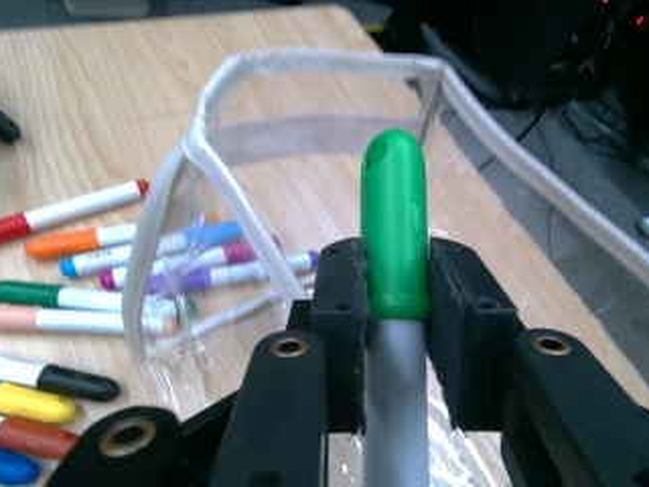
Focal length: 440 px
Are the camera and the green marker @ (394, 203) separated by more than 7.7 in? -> nope
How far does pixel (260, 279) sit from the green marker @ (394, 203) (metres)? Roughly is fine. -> about 0.27 m
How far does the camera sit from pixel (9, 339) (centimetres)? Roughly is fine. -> about 31 cm
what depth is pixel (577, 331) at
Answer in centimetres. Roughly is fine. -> about 39 cm
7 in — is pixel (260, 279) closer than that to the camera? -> nope
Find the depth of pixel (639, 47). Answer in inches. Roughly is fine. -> about 64 in
